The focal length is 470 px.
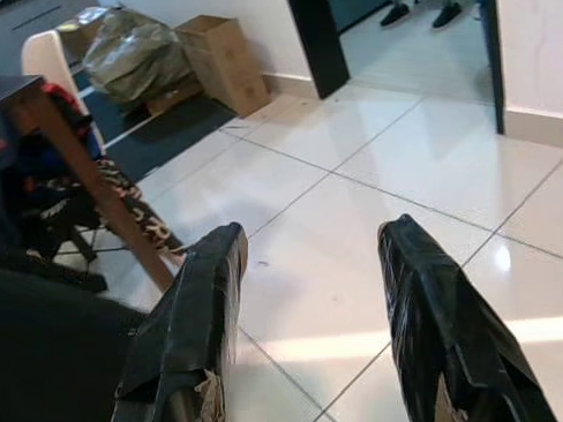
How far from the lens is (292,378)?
38.90 inches

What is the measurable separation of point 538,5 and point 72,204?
3.631 ft

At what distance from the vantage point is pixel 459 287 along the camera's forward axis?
0.252 feet

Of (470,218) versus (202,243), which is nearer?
(202,243)

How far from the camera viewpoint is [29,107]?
0.821 m

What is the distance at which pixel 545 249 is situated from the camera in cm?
100.8

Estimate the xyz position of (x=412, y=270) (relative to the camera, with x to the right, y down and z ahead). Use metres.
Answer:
(0.023, 0.010, 0.083)

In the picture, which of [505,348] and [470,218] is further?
[470,218]

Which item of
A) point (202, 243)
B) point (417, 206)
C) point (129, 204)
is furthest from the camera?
point (417, 206)

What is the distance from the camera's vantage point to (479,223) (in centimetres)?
112.0

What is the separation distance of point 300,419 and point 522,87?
0.961 m

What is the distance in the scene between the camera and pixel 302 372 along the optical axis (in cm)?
99.2

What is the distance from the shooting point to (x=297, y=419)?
3.032 ft

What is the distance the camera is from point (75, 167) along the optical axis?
2.938ft

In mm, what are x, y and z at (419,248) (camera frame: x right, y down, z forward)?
(26, 7, 89)

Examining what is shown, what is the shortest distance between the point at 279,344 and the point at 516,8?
946 millimetres

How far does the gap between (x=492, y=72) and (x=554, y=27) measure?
0.668 feet

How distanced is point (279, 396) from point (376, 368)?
0.203 m

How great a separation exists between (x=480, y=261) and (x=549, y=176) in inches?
12.24

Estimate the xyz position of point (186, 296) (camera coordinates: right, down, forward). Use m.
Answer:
(-0.015, 0.014, 0.075)

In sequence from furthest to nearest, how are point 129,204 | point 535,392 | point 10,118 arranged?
point 129,204, point 10,118, point 535,392

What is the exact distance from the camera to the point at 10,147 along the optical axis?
770 millimetres

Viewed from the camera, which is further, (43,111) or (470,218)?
(470,218)
